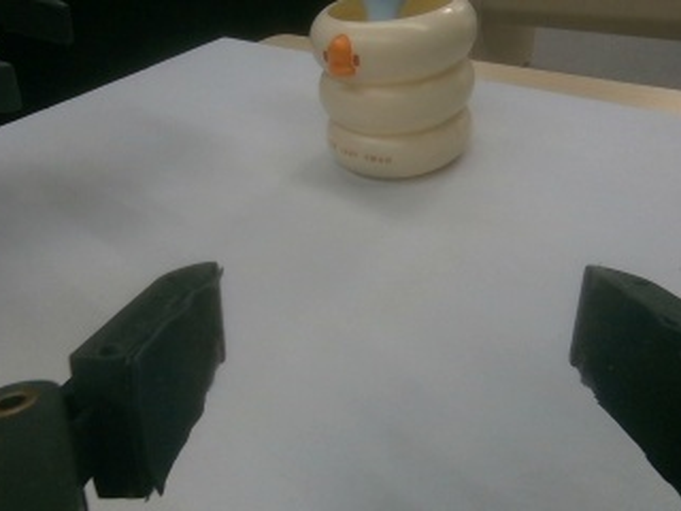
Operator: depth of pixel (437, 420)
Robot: 18.2 cm
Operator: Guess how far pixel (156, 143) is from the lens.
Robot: 41.1 cm
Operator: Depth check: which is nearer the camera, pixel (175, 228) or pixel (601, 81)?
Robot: pixel (175, 228)
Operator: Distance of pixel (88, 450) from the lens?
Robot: 6.5 cm
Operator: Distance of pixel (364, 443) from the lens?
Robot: 18.0 cm
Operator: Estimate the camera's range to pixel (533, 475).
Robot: 16.1 cm
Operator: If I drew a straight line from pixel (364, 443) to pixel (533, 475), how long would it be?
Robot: 6.2 cm
